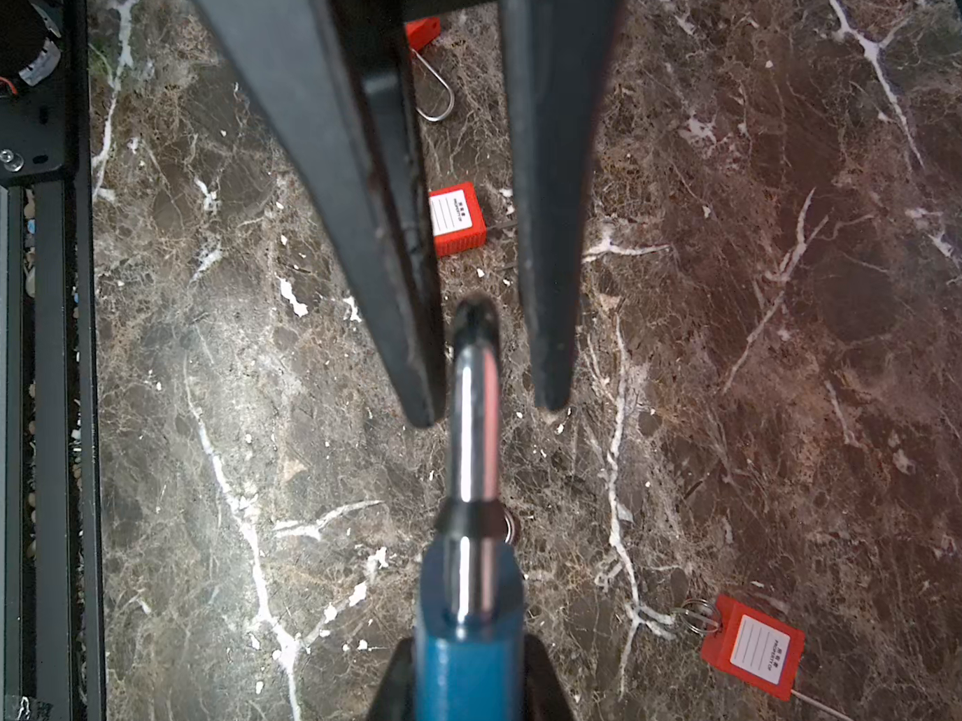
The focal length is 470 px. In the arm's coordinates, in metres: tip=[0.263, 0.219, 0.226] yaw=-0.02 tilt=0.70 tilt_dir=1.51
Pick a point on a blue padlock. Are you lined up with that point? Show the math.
Blue padlock: at (469, 691)
Spot straight below the gripper: (457, 661)
Offset right in the image ≈ 0.000 m
Offset up in the image ≈ 0.007 m (as if seen from straight overhead; perspective puts the point's pixel below the landing spot)
Image right, in the arm's axes = (cos(yaw), sin(yaw)) = (cos(-0.02), sin(-0.02)) = (1.000, -0.020)
Image up, in the arm's axes = (-sin(yaw), cos(yaw)) = (0.020, 1.000)
Move = offset right × image right + offset up × image up = 0.000 × (1.000, -0.020) + 0.007 × (0.020, 1.000) = (0.000, 0.007) m
Goal = tip + move = (0.263, 0.219) + (0.000, 0.007) = (0.263, 0.226) m
Length of the move = √(0.000² + 0.007²) = 0.007 m
Lined up (within 0.02 m)? 0.007 < 0.02, so yes
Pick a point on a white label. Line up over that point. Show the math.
White label: at (757, 645)
Spot straight below the gripper: (457, 661)
Offset right in the image ≈ 0.184 m
Offset up in the image ≈ -0.045 m (as if seen from straight overhead; perspective puts the point's pixel above the landing spot)
Image right, in the arm's axes = (cos(yaw), sin(yaw)) = (cos(-0.02), sin(-0.02)) = (1.000, -0.020)
Image up, in the arm's axes = (-sin(yaw), cos(yaw)) = (0.020, 1.000)
Move = offset right × image right + offset up × image up = 0.184 × (1.000, -0.020) + (-0.045) × (0.020, 1.000) = (0.183, -0.049) m
Goal = tip + move = (0.263, 0.219) + (0.183, -0.049) = (0.446, 0.170) m
Length of the move = √(0.183² + (-0.049)²) = 0.189 m
Lined up before moving (within 0.02 m)? 0.189 ≥ 0.02, so no
